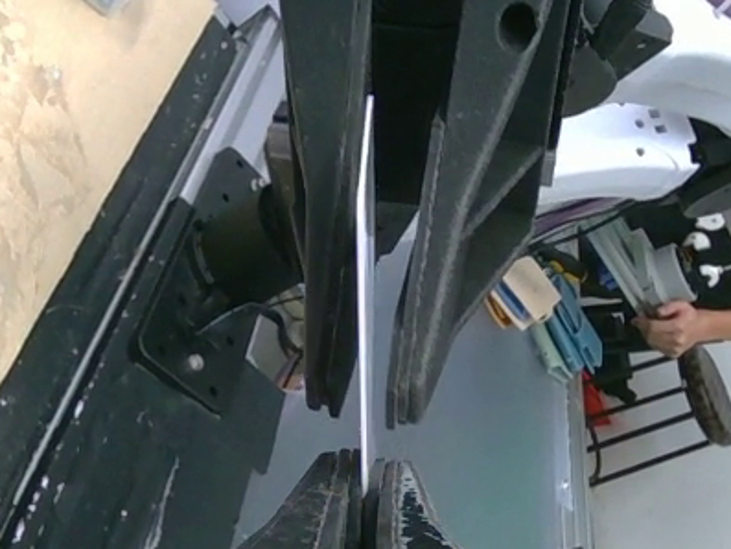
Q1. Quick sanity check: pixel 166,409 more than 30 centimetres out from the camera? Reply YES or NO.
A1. YES

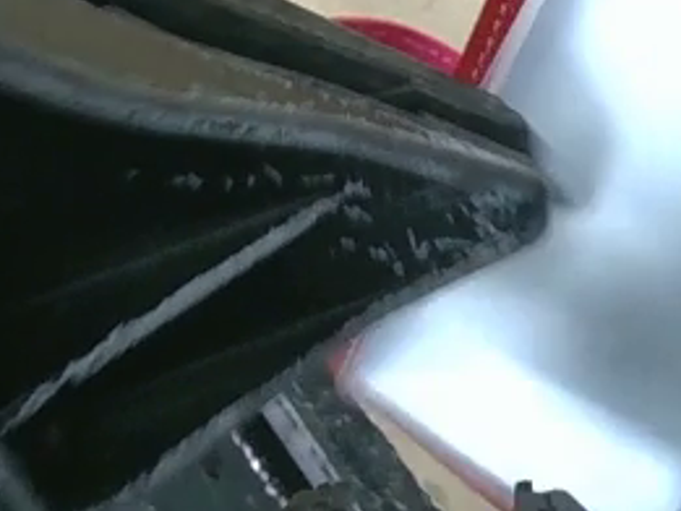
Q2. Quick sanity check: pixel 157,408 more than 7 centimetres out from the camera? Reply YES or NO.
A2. YES

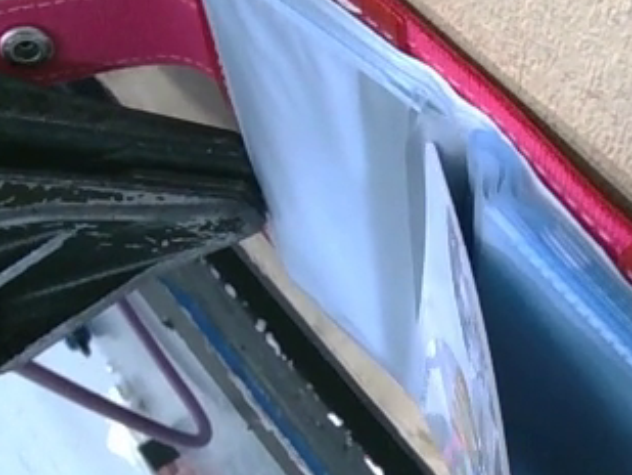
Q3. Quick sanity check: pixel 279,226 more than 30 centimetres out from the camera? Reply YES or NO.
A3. NO

